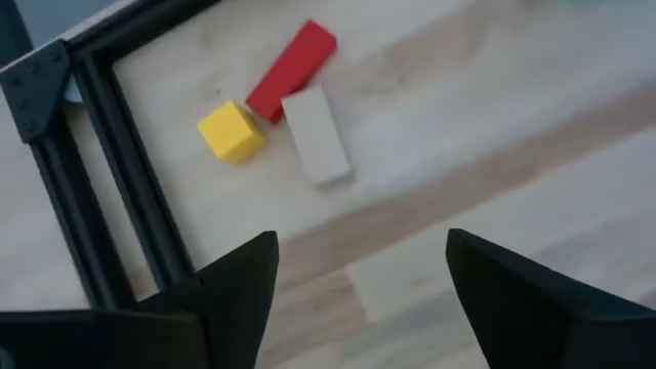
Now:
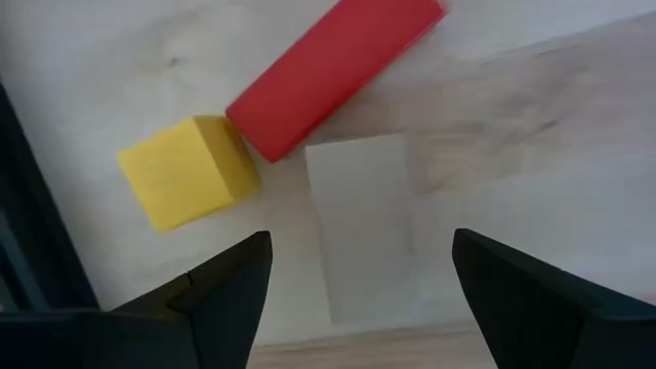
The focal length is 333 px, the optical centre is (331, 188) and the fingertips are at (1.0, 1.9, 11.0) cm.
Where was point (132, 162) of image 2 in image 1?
[205, 126]
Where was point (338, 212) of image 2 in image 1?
[303, 131]
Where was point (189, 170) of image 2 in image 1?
[232, 125]
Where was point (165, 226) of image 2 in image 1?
[221, 153]
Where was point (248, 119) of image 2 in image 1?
[257, 102]
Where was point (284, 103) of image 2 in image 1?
[272, 90]
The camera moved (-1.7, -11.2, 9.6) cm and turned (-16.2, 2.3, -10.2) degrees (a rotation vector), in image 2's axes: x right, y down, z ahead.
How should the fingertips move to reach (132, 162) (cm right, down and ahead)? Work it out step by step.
Same point in image 1: (205, 126)
Lens distortion: small
With the camera's turn undone = (205, 126) rotated by (16.2, -2.3, 10.2) degrees = (198, -8)
Disparity in y = -8 - 162 = -170 px
Pixels from centre = -8 - 188 = -196 px
Depth = (focal length * move down - pixels from centre * move ahead) / disparity = (333 * (-11.2) - (-196) * 9.6) / (-170) = (-3729.6 - (-1881.6)) / (-170) = -1848 / (-170) = 10.9 cm
Right of the camera = (x - centre x) * depth / focal length = (132 - 331) * 10.9 / 333 = -6.5 cm
Down from the camera = (y - centre y) * depth / focal length = (162 - 188) * 10.9 / 333 = -0.9 cm
Offset = (right, down, depth) - fingertips = (-6.5, -0.9, 10.9) - (1.0, 1.9, 11.0) = (-7.5, -2.8, -0.1) cm
Would the fingertips close on that exact spot? no
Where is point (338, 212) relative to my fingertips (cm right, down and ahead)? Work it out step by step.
Same point in image 1: (303, 131)
Lens distortion: small
With the camera's turn undone = (303, 131) rotated by (16.2, -2.3, 10.2) degrees = (307, 20)
Disparity in y = 20 - 212 = -192 px
Pixels from centre = 20 - 188 = -168 px
Depth = (focal length * move down - pixels from centre * move ahead) / disparity = (333 * (-11.2) - (-168) * 9.6) / (-192) = (-3729.6 - (-1612.8)) / (-192) = -2116.8 / (-192) = 11.0 cm
Right of the camera = (x - centre x) * depth / focal length = (338 - 331) * 11.0 / 333 = 0.2 cm
Down from the camera = (y - centre y) * depth / focal length = (212 - 188) * 11.0 / 333 = 0.8 cm
Offset = (right, down, depth) - fingertips = (0.2, 0.8, 11.0) - (1.0, 1.9, 11.0) = (-0.8, -1.1, 0.0) cm
Would the fingertips close on that exact spot? maybe
